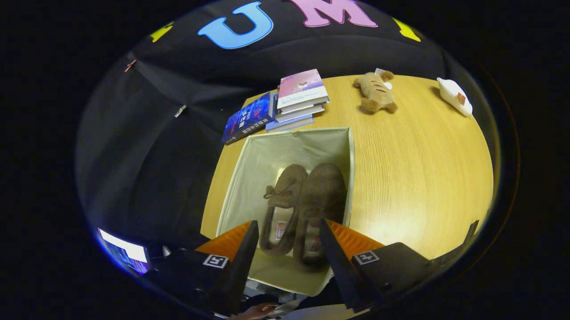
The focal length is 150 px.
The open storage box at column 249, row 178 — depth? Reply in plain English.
The open storage box at column 249, row 178 lies at roughly 290 mm from the camera.
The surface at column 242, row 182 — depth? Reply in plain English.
The surface at column 242, row 182 lies at roughly 271 mm from the camera.
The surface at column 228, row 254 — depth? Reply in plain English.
The surface at column 228, row 254 lies at roughly 78 mm from the camera.
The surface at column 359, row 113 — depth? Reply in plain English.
The surface at column 359, row 113 lies at roughly 401 mm from the camera.
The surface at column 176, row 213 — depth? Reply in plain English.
The surface at column 176, row 213 lies at roughly 629 mm from the camera.
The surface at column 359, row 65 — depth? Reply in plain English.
The surface at column 359, row 65 lies at roughly 465 mm from the camera.
